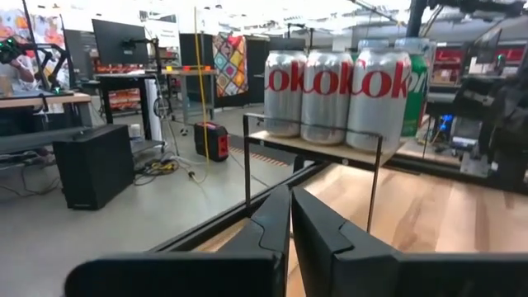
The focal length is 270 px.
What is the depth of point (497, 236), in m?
0.413
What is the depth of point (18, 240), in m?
1.685
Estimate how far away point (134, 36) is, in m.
2.861
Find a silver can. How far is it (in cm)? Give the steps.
Position in the image: (286, 61)
Endpoints: (279, 136), (286, 51)
Size in pixels = sqrt((286 - 279)^2 + (136 - 51)^2) = 85 px
True size ≈ 11.9 cm
Depth = focal length * true size / size in pixels = 270 * 11.9 / 85 = 37.8 cm
